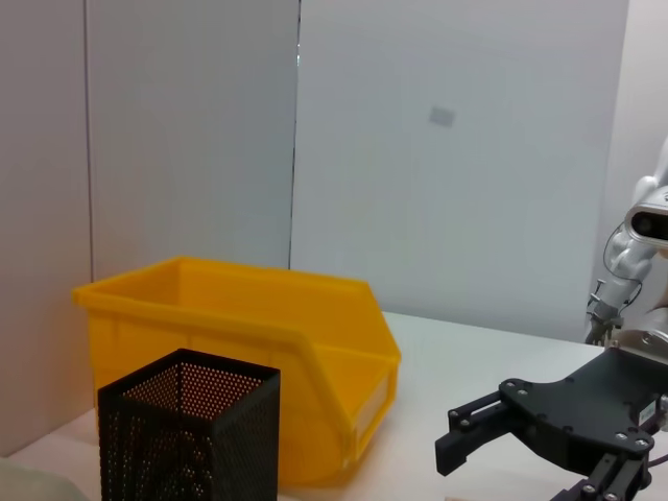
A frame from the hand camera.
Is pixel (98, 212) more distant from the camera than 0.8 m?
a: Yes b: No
b
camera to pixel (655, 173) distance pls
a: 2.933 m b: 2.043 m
b
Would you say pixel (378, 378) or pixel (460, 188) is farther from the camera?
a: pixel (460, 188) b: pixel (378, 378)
a
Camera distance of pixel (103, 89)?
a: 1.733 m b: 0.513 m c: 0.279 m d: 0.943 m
b
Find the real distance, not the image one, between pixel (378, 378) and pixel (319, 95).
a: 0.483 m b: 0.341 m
a
